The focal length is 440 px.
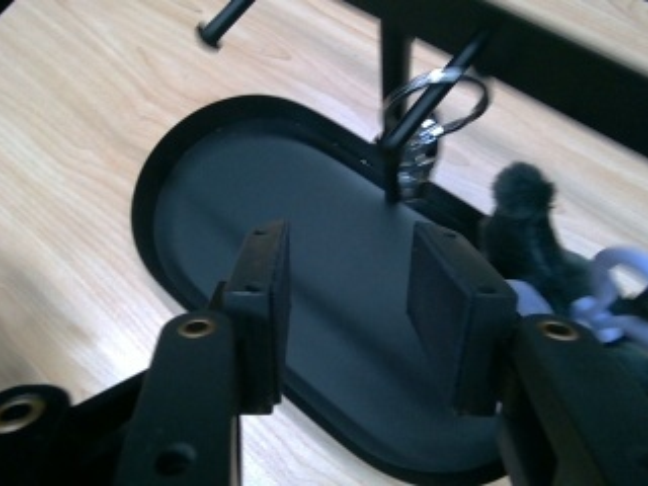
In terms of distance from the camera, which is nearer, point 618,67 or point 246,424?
point 618,67

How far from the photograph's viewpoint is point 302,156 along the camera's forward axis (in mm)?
316

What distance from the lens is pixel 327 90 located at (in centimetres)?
33.4

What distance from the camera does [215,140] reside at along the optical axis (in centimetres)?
33.0

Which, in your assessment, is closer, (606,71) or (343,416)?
(606,71)

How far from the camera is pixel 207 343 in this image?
2.64 inches

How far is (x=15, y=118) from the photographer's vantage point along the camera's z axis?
0.366m

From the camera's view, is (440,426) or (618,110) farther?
(440,426)

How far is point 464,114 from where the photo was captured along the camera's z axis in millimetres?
315

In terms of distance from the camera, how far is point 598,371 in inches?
2.41

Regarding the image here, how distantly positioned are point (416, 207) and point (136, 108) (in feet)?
0.777

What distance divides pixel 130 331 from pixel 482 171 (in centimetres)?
26.4

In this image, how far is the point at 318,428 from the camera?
26.6 cm

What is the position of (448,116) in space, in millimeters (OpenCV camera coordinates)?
(89, -91, 317)

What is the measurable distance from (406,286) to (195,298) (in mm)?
141

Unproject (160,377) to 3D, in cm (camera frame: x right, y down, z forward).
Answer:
(-2.2, 1.8, 6.0)

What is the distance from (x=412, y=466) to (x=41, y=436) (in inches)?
9.49

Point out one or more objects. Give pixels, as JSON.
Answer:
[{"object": "keyring", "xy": [434, 96]}, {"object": "grey fluffy charm", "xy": [523, 215]}]
